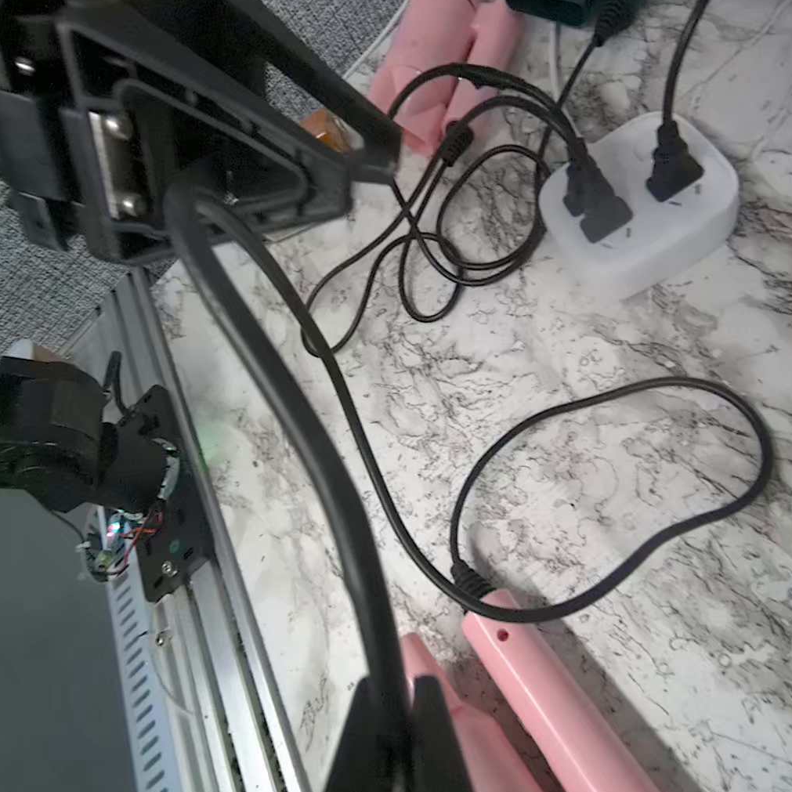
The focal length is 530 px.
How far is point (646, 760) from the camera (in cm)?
24.6
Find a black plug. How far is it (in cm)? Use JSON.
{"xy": [589, 190], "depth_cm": 31.8}
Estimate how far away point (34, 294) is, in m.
0.652
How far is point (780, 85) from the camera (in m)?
0.339
